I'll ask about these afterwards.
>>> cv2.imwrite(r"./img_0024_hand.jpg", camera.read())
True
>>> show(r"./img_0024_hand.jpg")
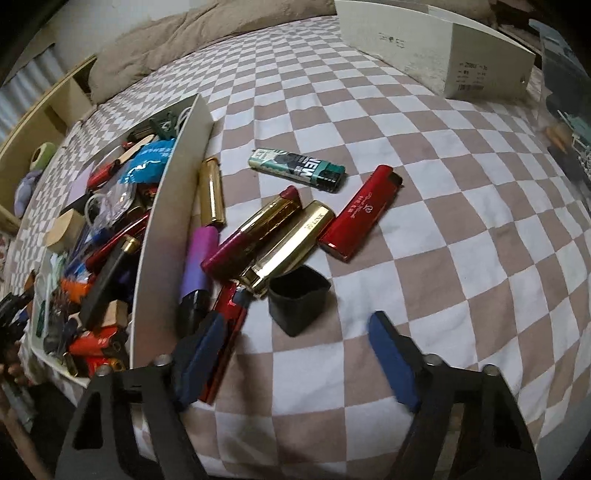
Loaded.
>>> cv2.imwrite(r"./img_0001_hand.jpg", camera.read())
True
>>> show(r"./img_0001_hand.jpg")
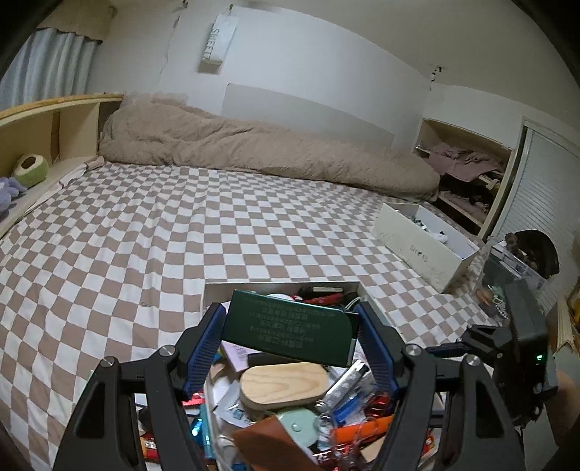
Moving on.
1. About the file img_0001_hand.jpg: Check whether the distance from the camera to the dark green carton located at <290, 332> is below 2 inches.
no
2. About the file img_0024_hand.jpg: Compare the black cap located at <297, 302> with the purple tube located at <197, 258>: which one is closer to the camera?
black cap
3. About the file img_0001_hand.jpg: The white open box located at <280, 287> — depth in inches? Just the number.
13
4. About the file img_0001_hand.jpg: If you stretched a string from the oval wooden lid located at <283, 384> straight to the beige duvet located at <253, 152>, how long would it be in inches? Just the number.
37
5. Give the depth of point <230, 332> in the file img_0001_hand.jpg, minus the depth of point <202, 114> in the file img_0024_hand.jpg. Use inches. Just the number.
-4
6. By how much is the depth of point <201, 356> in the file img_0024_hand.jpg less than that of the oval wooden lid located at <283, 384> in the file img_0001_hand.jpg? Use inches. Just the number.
4
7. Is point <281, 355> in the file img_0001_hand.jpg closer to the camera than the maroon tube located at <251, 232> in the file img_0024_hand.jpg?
yes
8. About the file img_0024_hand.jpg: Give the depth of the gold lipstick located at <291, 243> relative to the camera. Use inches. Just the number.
6
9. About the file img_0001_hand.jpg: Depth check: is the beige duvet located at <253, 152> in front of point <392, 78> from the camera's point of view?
yes
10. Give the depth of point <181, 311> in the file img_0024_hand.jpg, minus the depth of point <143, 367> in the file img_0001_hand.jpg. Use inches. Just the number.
3
